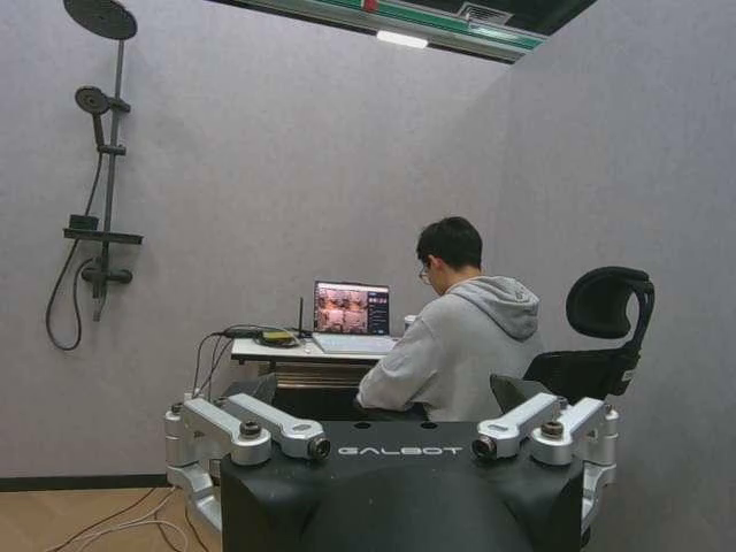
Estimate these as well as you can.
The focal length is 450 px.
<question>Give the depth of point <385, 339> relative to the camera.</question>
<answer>195.6 cm or so.</answer>
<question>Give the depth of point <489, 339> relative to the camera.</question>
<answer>109.3 cm or so.</answer>
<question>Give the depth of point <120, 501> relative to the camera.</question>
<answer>188.1 cm or so.</answer>
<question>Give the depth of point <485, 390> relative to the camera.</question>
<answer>108.2 cm or so.</answer>
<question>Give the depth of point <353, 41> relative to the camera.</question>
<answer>209.1 cm or so.</answer>
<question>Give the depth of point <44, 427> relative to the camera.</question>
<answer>189.0 cm or so.</answer>
